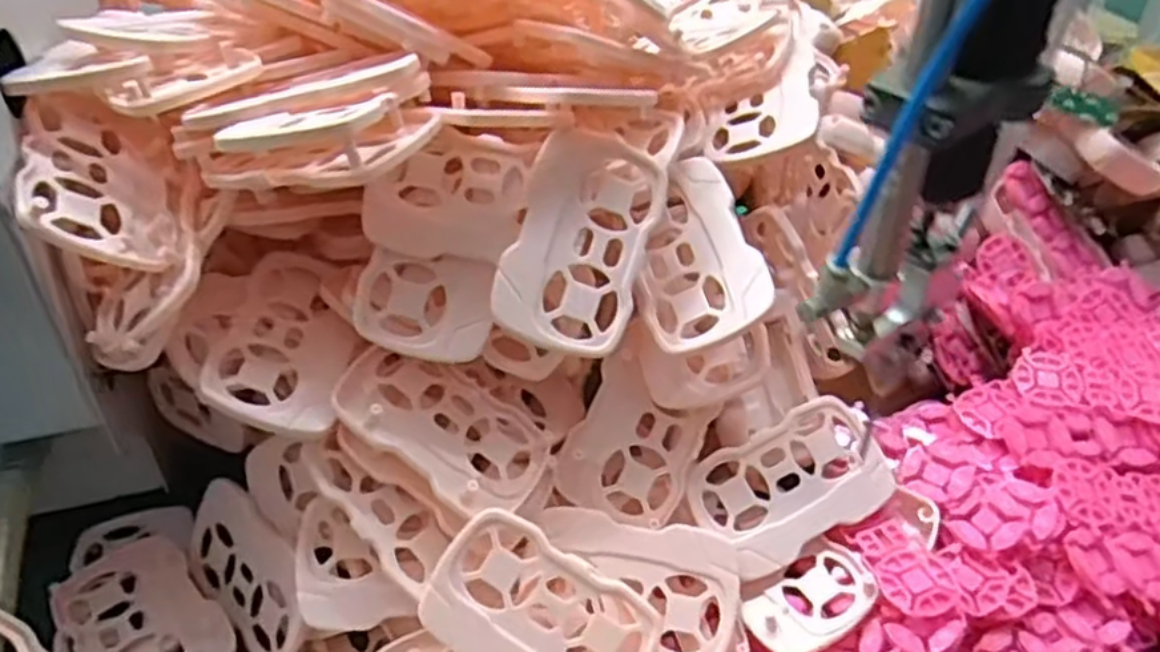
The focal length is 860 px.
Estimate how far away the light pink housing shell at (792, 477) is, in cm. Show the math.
Endpoints: (694, 517), (864, 420)
True span ≈ 8.6 cm
Apparent span = sqrt((864 - 694)^2 + (517 - 420)^2) = 196 px
Distance = focal length * true span / apparent span = 860 * 8.6 / 196 = 37.7 cm
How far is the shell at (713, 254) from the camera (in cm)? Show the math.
Endpoints: (698, 156), (698, 350)
True span ≈ 8.3 cm
Apparent span = 350 - 156 = 194 px
Distance = focal length * true span / apparent span = 860 * 8.3 / 194 = 36.8 cm
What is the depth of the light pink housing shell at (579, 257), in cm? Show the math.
Endpoints: (612, 135), (545, 349)
True span ≈ 8.9 cm
Apparent span = sqrt((612 - 545)^2 + (349 - 135)^2) = 224 px
Distance = focal length * true span / apparent span = 860 * 8.9 / 224 = 34.2 cm
